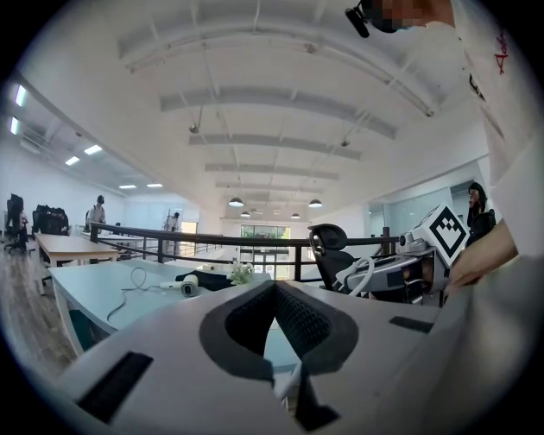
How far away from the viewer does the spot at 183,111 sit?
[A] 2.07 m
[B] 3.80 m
A
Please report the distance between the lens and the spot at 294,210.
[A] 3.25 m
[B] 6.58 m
B
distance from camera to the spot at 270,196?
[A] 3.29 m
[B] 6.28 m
B
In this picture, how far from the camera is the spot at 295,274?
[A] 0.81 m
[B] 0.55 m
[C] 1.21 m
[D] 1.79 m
C
